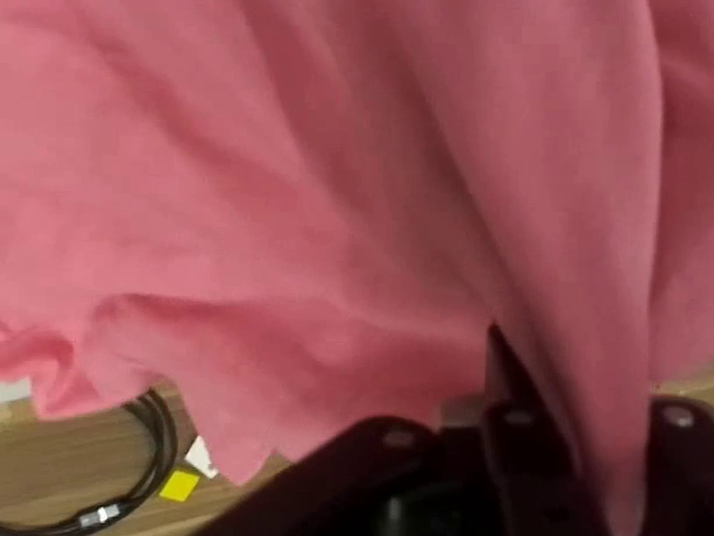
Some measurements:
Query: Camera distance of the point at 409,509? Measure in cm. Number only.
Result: 11.7
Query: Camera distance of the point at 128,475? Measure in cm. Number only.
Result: 83.0
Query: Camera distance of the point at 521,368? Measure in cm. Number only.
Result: 14.6
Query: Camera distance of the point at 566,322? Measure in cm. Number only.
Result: 13.2
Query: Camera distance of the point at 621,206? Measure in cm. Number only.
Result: 12.9
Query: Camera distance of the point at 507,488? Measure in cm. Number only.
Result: 10.2
